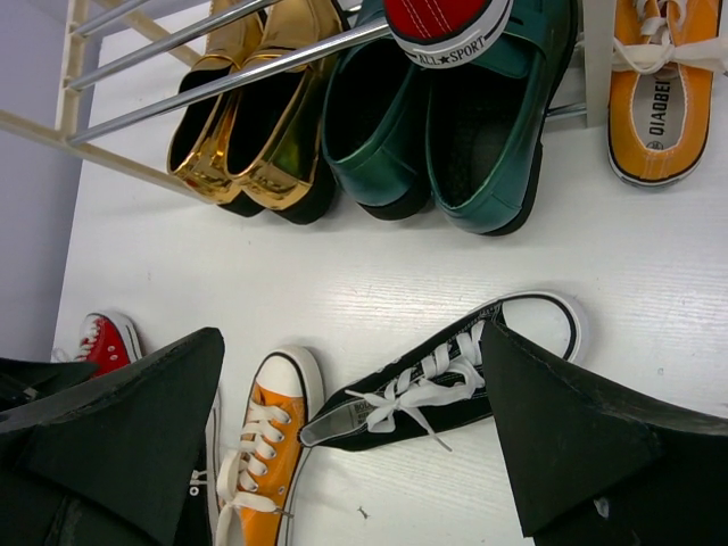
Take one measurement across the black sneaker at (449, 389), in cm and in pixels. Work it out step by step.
Physical span ≈ 7.5 cm
Edges: (422, 343), (469, 422)
Apparent span = √((469 − 422)² + (422 − 343)²) = 92 px
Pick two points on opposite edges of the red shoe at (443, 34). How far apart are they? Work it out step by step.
Physical span ≈ 5.4 cm
Edges: (394, 34), (499, 34)
Apparent span = 499 − 394 = 105 px
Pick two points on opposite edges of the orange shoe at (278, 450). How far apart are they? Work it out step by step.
Physical span ≈ 6.8 cm
Edges: (240, 442), (306, 457)
Apparent span = √((306 − 240)² + (457 − 442)²) = 68 px
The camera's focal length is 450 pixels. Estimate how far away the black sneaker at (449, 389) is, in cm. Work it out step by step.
Distance = focal length × physical span ÷ apparent span = 450 × 7.5 ÷ 92 = 36.7 cm
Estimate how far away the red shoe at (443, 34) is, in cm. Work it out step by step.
Distance = focal length × physical span ÷ apparent span = 450 × 5.4 ÷ 105 = 23.1 cm
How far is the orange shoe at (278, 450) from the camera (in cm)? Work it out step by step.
Distance = focal length × physical span ÷ apparent span = 450 × 6.8 ÷ 68 = 45.0 cm
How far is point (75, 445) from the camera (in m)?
0.074
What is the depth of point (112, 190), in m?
0.690
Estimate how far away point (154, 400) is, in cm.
10.1
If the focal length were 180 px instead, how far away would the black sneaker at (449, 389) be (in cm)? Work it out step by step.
Distance = focal length × physical span ÷ apparent span = 180 × 7.5 ÷ 92 = 14.7 cm
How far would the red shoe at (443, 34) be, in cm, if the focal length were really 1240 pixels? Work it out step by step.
Distance = focal length × physical span ÷ apparent span = 1240 × 5.4 ÷ 105 = 63.8 cm
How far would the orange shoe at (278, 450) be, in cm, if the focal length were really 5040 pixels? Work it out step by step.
Distance = focal length × physical span ÷ apparent span = 5040 × 6.8 ÷ 68 = 504.0 cm
